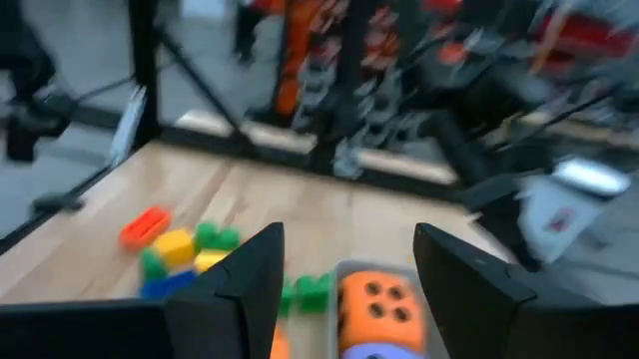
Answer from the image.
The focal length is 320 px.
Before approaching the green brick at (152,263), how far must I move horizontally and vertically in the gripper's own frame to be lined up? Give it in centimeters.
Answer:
It's 20.0cm to the left and 15.5cm down in the gripper's frame.
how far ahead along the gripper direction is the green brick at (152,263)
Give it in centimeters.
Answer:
20.4cm from the fingertips.
